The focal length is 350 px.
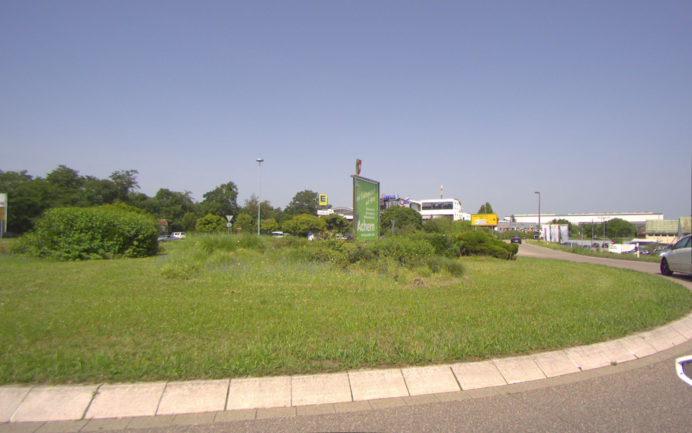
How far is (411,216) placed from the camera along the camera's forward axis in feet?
163

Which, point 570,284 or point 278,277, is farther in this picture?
point 570,284

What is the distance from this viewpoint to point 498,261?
1319cm

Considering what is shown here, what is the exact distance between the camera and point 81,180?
78226 millimetres

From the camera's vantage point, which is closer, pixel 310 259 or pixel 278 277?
pixel 278 277

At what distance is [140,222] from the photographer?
1269 centimetres

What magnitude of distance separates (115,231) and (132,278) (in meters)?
6.77

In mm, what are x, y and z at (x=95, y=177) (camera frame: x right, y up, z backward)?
(-56860, 8988, -79594)

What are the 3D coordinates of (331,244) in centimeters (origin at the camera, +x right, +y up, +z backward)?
(-53, -75, -1086)

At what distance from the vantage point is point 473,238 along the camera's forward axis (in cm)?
1635

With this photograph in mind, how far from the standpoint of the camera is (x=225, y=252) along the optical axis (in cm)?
899

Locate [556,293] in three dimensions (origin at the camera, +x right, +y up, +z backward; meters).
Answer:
(4.01, -1.38, -6.85)

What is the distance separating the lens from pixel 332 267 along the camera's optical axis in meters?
8.27

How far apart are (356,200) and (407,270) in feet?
20.5

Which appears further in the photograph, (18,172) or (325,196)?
(18,172)

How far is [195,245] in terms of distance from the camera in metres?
10.2

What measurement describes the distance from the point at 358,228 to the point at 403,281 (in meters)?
7.42

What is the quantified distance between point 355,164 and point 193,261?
8.33m

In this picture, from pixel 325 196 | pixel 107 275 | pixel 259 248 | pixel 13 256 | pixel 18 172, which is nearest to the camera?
pixel 107 275

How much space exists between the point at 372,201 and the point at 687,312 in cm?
1167

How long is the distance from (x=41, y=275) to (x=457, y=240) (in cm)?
1482

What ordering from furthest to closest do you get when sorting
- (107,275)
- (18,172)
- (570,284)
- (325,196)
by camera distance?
(18,172), (325,196), (570,284), (107,275)

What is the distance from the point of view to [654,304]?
5.91 metres
